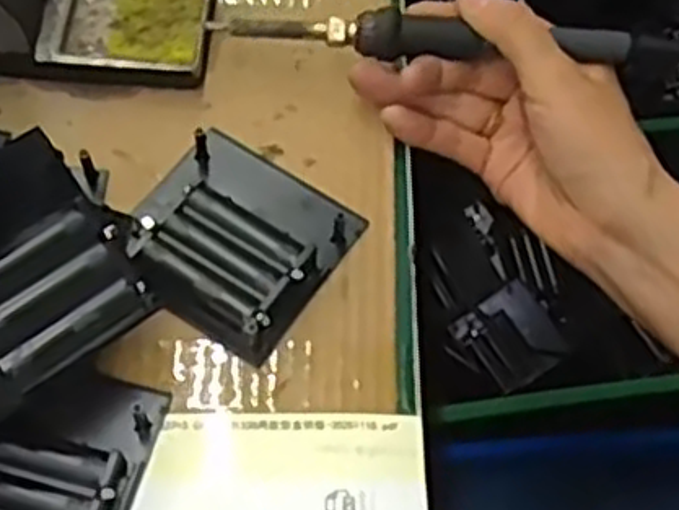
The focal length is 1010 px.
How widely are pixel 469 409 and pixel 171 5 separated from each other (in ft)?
1.639

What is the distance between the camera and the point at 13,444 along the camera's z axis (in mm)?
358

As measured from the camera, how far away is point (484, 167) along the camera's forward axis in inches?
18.07

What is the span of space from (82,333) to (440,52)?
0.194 m

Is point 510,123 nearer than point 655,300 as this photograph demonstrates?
No

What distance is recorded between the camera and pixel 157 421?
37.7 centimetres

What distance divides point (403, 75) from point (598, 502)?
31.96 inches

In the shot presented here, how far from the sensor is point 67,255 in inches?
13.64

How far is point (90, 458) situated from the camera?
1.160 ft

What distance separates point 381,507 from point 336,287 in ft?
0.294

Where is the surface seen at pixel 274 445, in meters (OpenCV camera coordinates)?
(-0.024, 0.070, 0.374)

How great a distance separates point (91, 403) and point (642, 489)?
33.12 inches

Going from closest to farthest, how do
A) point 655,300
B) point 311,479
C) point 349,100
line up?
point 311,479
point 655,300
point 349,100

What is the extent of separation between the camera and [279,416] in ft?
1.244

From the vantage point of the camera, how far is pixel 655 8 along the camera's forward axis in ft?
3.450

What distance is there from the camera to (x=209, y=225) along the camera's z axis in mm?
400

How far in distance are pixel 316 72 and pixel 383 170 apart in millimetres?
59

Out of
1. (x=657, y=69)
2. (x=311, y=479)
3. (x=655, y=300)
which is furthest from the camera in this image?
(x=657, y=69)

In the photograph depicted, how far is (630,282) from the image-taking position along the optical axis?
1.346 ft

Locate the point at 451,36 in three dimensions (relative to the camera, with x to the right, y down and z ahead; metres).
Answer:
(0.048, -0.093, 0.430)

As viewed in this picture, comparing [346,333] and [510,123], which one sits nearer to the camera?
[346,333]

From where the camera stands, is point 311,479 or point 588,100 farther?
point 588,100

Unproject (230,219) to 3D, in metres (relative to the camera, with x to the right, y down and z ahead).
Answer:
(-0.043, -0.014, 0.403)
